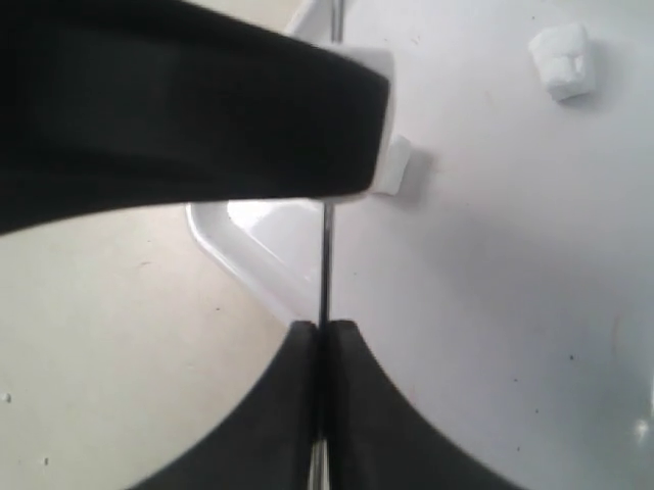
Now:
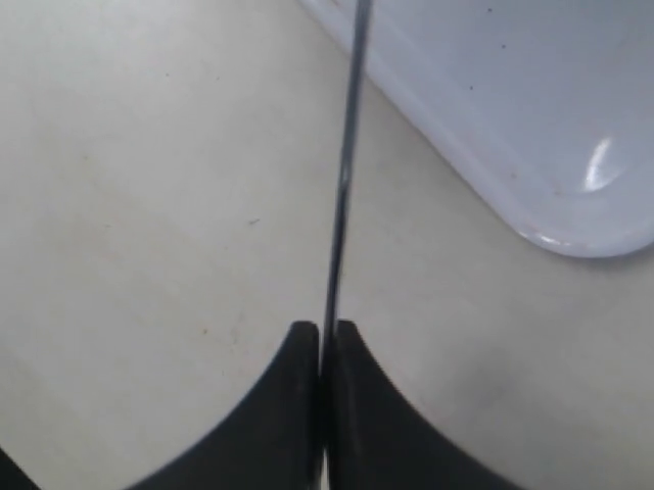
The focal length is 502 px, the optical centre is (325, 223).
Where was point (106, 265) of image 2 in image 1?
out of view
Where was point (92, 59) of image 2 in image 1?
[199, 419]
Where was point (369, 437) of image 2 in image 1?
on the gripper
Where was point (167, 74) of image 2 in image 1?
hidden
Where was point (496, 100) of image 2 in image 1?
[563, 452]
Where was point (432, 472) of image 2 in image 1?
on the gripper
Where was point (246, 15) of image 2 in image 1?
hidden
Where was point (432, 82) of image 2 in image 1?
[499, 435]
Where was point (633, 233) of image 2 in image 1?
out of view
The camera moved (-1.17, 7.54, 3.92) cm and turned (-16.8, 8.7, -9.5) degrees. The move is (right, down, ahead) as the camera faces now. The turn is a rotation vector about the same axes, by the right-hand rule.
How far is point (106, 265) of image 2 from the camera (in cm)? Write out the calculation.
Match in image 1: out of view, so can't triangulate
Estimated depth ≈ 21.5 cm
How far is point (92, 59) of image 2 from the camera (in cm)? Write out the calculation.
Match in image 1: (199, 419)
Lens distortion: small
Without the rotation = (199, 419) rotated by (16.8, -8.7, 9.5) degrees = (106, 240)
Parallax in y = 240 - 59 = 181 px
Pixels from centre = 240 - 223 = 17 px
Depth = (focal length × move down - pixels from centre × move ahead) / parallax = (502 × 7.54 - 17 × 3.92) / 181 = (3785.08 - 66.64) / 181 = 3718.44 / 181 = 20.5 cm
